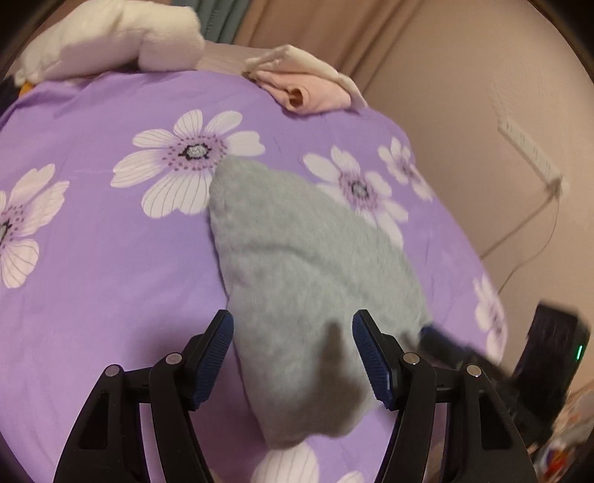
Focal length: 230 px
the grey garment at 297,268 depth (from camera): 16.6 cm.
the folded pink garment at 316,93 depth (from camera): 38.4 cm.
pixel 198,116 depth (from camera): 32.5 cm.
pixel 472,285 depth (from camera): 39.1 cm.
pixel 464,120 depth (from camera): 70.3 cm.
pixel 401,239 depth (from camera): 36.3 cm.
